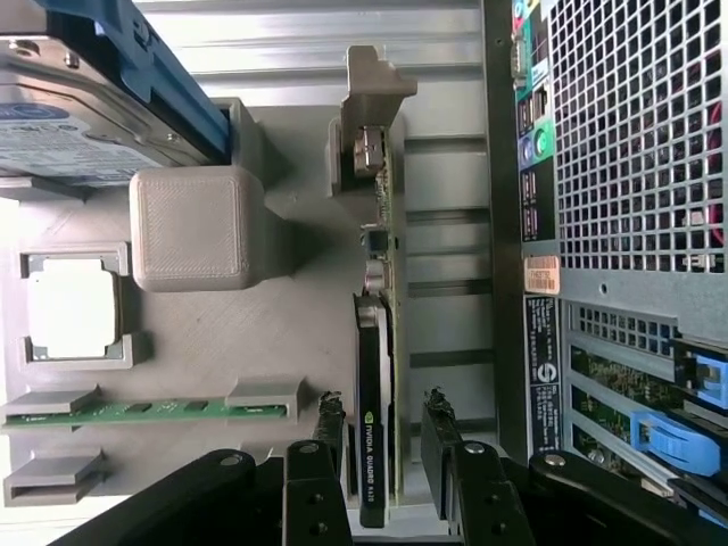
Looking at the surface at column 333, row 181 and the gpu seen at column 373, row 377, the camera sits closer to the gpu seen at column 373, row 377.
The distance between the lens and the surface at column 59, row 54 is 96 millimeters.
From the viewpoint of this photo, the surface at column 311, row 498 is 84 millimeters away.
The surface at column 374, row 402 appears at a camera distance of 170 millimeters.
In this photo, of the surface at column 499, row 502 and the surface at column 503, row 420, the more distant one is the surface at column 503, row 420.
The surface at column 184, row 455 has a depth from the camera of 244 millimeters.
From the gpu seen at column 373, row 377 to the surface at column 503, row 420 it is 109 millimeters.
